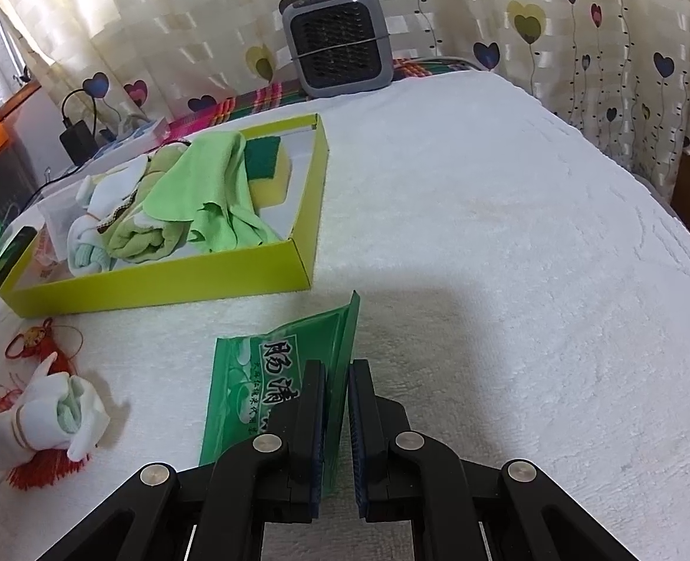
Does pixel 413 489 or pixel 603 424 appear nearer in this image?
pixel 413 489

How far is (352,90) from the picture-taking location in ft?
1.28

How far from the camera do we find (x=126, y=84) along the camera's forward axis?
46.4 cm

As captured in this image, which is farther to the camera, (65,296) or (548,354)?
(65,296)

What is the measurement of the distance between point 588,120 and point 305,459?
807 mm

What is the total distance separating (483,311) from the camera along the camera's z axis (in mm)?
152

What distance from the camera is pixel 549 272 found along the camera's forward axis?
158 millimetres

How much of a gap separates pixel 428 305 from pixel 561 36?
60.7cm

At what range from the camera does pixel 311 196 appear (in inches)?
7.77

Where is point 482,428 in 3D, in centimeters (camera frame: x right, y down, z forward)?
(5.0, 5.4, 11.8)

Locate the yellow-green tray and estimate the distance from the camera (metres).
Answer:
(157, 285), 0.181 metres

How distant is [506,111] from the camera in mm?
283

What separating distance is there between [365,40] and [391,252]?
0.30m

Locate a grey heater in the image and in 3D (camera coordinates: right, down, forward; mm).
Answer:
[340,42], at (-3, -272, 352)

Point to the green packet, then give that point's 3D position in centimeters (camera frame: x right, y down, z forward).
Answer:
(258,386), at (-3.3, 4.1, 13.3)

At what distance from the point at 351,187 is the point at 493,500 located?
20.9 cm

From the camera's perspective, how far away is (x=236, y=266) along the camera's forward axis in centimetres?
16.8

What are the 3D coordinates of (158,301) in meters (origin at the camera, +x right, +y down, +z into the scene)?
(-0.109, 0.013, 0.192)

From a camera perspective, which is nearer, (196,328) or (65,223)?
(196,328)

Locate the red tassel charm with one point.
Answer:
(45, 473)

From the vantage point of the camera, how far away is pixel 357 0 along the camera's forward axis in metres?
0.31
